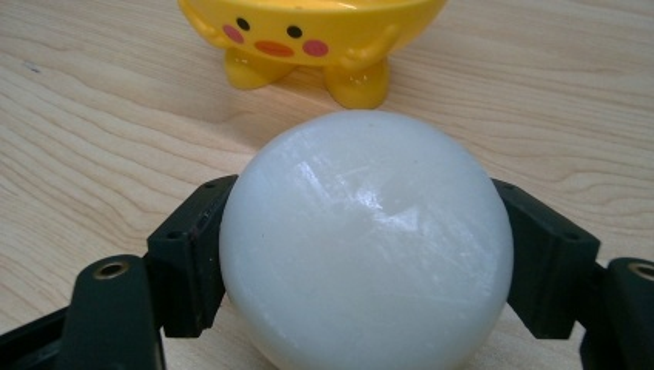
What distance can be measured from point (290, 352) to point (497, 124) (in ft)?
0.461

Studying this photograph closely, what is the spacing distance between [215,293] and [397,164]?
0.052m

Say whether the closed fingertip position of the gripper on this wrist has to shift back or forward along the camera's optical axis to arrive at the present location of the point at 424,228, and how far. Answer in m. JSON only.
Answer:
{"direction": "back", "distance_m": 0.043}

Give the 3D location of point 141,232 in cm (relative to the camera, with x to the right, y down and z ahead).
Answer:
(-7.7, 1.9, 13.9)

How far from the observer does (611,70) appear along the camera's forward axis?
0.559 ft

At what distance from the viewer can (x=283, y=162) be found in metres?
0.077

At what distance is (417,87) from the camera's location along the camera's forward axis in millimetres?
171

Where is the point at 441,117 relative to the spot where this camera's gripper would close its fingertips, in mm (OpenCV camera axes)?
(47, -41, 48)

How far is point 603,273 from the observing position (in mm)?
66

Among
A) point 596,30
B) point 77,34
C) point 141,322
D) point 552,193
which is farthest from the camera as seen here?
point 77,34

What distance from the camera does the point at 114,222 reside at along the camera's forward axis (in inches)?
5.61

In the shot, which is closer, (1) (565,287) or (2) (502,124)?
(1) (565,287)

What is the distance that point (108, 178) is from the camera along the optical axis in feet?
0.506

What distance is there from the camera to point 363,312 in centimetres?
6.5

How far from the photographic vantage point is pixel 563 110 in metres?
0.159

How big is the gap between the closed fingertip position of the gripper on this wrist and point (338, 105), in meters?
0.074

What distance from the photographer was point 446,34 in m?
0.191

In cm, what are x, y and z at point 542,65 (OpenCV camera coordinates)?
(11.4, -6.3, 17.5)

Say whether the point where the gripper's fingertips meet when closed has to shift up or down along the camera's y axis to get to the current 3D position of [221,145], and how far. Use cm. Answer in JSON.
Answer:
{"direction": "up", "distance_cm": 2.8}

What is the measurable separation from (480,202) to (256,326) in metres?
0.055

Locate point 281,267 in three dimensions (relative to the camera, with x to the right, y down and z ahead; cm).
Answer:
(-0.9, 1.7, 6.9)

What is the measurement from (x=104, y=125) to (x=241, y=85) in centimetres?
7.3

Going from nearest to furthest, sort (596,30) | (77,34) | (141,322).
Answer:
(141,322)
(596,30)
(77,34)

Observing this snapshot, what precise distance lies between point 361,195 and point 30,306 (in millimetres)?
139

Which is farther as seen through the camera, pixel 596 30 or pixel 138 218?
pixel 596 30

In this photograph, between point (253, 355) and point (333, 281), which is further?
point (253, 355)

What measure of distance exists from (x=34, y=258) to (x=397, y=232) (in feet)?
0.498
